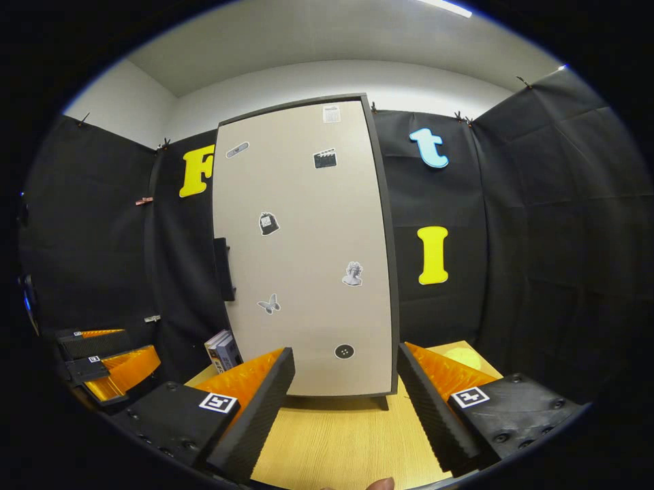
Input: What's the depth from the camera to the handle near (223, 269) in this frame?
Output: 5.2 in, roughly.
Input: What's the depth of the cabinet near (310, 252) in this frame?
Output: 4.8 in, roughly.
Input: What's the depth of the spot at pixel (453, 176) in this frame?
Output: 10.7 in, roughly.
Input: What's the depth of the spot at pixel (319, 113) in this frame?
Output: 4.7 in, roughly.
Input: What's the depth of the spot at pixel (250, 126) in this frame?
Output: 5.0 in, roughly.
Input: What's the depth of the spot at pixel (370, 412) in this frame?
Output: 5.1 in, roughly.
